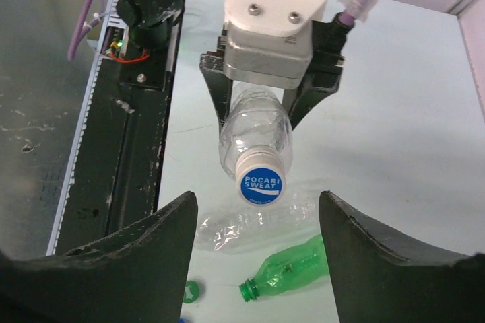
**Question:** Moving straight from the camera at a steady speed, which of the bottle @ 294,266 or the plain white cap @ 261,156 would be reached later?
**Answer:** The bottle

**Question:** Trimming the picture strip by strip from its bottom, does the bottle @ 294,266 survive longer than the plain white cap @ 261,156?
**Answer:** No

